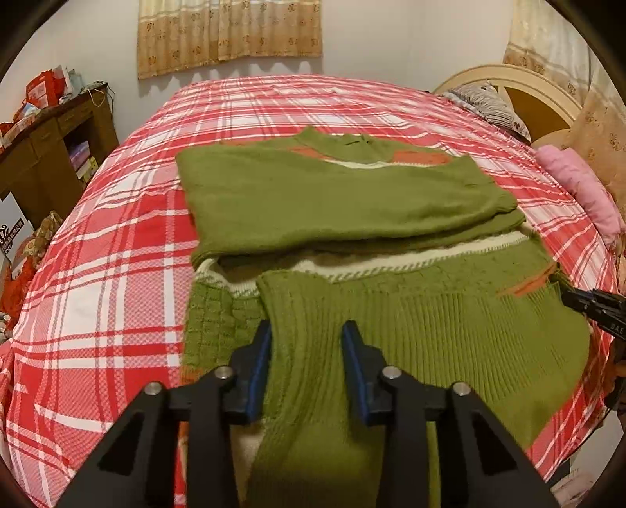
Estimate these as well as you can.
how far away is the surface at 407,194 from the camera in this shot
About 205 millimeters
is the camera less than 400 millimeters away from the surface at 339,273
Yep
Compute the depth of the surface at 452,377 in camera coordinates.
About 108 millimeters
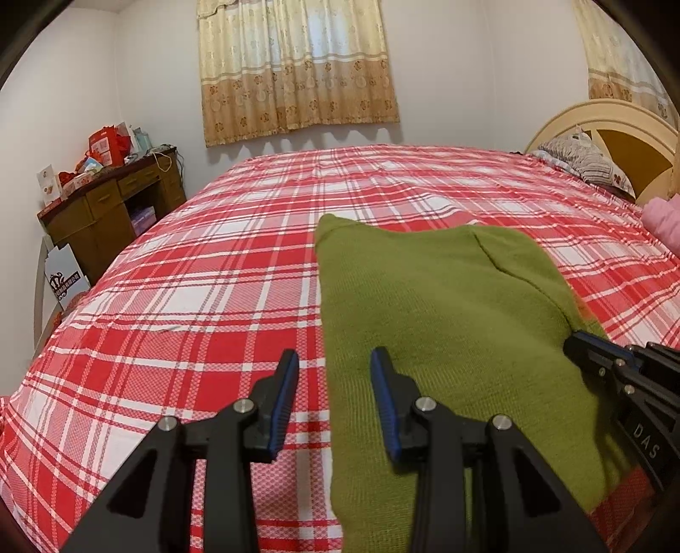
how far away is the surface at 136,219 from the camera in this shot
About 1361 millimeters
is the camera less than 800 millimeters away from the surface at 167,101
Nope
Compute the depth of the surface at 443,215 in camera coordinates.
About 343 millimeters
